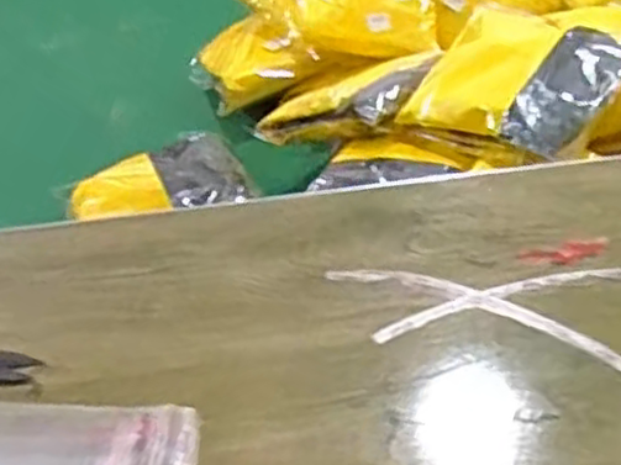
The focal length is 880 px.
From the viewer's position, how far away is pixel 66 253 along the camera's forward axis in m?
0.730

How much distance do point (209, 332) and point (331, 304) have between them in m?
0.091

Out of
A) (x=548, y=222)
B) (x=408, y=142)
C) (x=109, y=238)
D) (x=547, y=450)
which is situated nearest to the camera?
(x=547, y=450)

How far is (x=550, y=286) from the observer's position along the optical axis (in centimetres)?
62.1

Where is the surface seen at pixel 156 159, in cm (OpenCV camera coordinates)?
(-25.3, -12.1, 147.9)

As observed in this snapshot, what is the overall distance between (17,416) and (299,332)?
0.629 feet

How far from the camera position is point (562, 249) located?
0.645 metres

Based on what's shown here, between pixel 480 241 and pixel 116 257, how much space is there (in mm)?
290

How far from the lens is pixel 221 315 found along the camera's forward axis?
0.660 metres

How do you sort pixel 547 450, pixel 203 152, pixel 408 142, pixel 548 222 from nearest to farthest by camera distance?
1. pixel 547 450
2. pixel 548 222
3. pixel 408 142
4. pixel 203 152

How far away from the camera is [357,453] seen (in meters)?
0.550

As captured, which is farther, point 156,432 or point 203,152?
point 203,152

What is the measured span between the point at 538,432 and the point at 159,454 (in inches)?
9.19

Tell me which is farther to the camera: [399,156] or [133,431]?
[399,156]

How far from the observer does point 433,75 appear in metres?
1.237

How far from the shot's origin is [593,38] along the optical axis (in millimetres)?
1131

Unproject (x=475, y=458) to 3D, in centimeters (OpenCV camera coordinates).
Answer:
(10.0, 13.6, 52.7)

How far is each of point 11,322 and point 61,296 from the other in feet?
0.130

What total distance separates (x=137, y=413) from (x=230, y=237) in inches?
7.12

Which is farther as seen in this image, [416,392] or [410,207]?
[410,207]

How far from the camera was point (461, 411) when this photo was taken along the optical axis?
55.6 centimetres

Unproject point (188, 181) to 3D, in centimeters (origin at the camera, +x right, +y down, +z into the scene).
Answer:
(-19.3, -8.1, 142.0)

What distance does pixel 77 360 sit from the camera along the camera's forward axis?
2.151 ft
